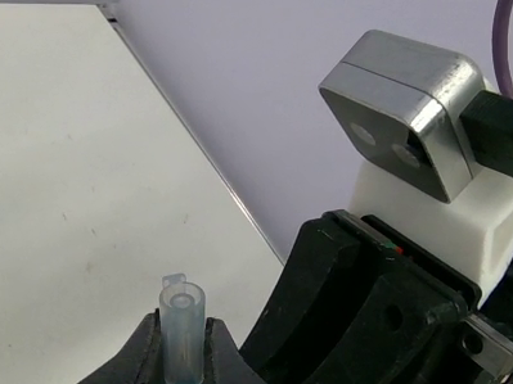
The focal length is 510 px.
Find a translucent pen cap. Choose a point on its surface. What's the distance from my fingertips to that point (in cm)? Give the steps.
Where the fingertips would meet: at (188, 327), depth ≈ 14.9 cm
Translucent pen cap: at (180, 297), depth ≈ 13.3 cm
Forward = object depth - fingertip depth = 13.3 - 14.9 = -1.6 cm
Right of the fingertips ≈ -0.2 cm
Down from the fingertips ≈ -1.0 cm
Total distance = sqrt(forward^2 + right^2 + down^2) = sqrt((-1.6)^2 + (-0.2)^2 + (-1.0)^2) = 1.9 cm
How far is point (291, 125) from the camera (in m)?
0.75
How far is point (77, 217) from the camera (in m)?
0.57
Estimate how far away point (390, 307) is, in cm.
14.8
